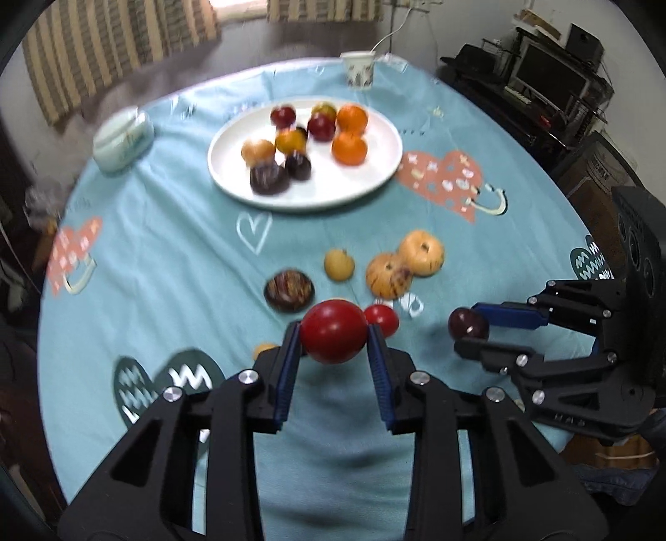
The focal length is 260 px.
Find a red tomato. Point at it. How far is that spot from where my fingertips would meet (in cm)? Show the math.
Where the fingertips would meet: pixel (332, 330), depth ≈ 13.1 cm
Red tomato: pixel (334, 327), depth ≈ 11.0 cm
Ahead = object depth − fingertip depth = 11.0 − 13.1 = -2.1 cm
Right of the fingertips ≈ 0.1 cm
Down from the fingertips ≈ -0.7 cm
Distance = √(ahead² + right² + down²) = √((-2.1)² + 0.1² + (-0.7)²) = 2.2 cm
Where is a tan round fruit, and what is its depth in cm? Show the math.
Location: (389, 275)
Edges: (375, 256), (401, 295)
Apparent size = √((401 − 375)² + (295 − 256)²) = 47 px
Physical size ≈ 4.0 cm
Distance from the camera = focal length × physical size ÷ apparent size = 260 × 4.0 ÷ 47 = 22.1 cm
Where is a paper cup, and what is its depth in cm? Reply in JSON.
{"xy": [359, 63], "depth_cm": 38.6}
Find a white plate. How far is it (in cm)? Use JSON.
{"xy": [334, 184], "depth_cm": 29.2}
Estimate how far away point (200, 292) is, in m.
0.227
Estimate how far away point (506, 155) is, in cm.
34.7
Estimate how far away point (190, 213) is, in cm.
26.5
